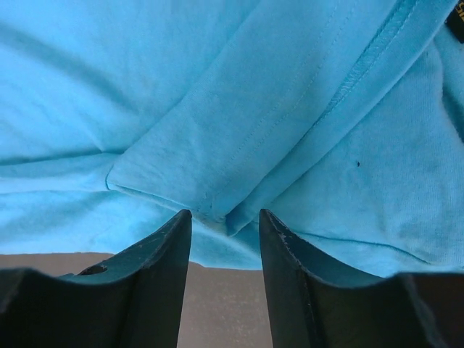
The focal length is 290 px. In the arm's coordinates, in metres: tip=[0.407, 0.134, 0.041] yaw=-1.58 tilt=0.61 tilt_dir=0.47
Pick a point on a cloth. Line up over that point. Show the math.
Cloth: at (313, 112)
Spot straight below the gripper: (229, 209)
Offset right in the picture ≈ 0.039 m
Offset up in the picture ≈ 0.053 m
Picture right, in the arm's axes = (cos(yaw), sin(yaw)) = (cos(-1.58), sin(-1.58)) = (-0.009, -1.000)
Picture up, in the arm's axes = (-sin(yaw), cos(yaw)) = (1.000, -0.009)
Move = offset right × picture right + offset up × picture up = 0.039 × (-0.009, -1.000) + 0.053 × (1.000, -0.009) = (0.053, -0.039) m
New position = tip + move = (0.407, 0.134) + (0.053, -0.039) = (0.460, 0.095) m
Length of the move = √(0.053² + (-0.039)²) = 0.066 m
Lined up to begin with (within 0.02 m)? 0.066 ≥ 0.02, so no
